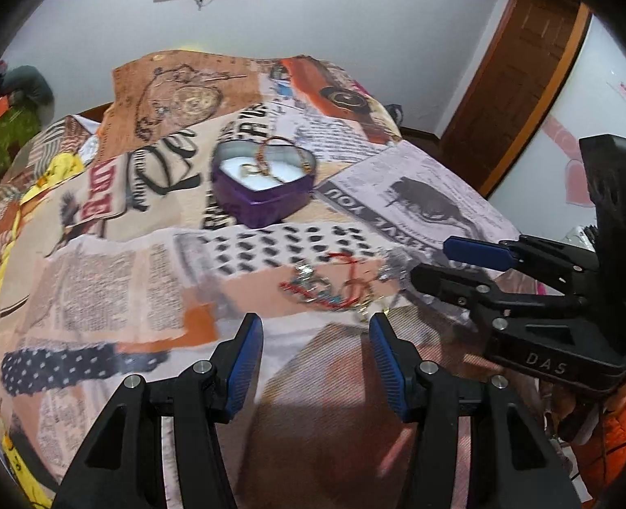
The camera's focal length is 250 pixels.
Does the spot at pixel [451, 137] or the spot at pixel [210, 71] sit farther from the camera?
A. the spot at pixel [210, 71]
B. the spot at pixel [451, 137]
B
does the spot at pixel [272, 104] sit closer to the lens than the spot at pixel [361, 152] does
A. No
B. Yes
A
Please determine whether the spot at pixel [281, 470] is closer to the camera than the spot at pixel [426, 104].
A. No
B. Yes
B
What's the distance from my viewpoint to the spot at pixel [362, 404]?
A. 11 cm
B. 22 cm
A
